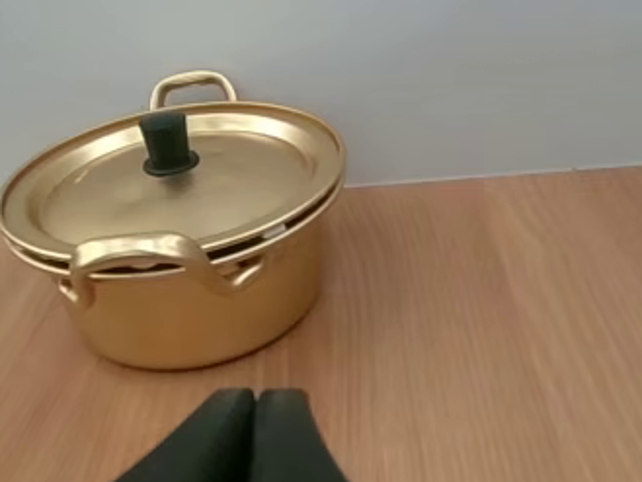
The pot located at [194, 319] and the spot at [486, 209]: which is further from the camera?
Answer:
the spot at [486, 209]
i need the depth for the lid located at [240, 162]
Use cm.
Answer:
37.3 centimetres
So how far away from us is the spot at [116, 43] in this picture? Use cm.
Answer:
46.2 centimetres
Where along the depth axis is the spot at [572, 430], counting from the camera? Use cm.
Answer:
29.8 centimetres
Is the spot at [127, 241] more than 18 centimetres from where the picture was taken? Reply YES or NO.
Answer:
YES
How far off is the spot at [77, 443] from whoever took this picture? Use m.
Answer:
0.324 metres
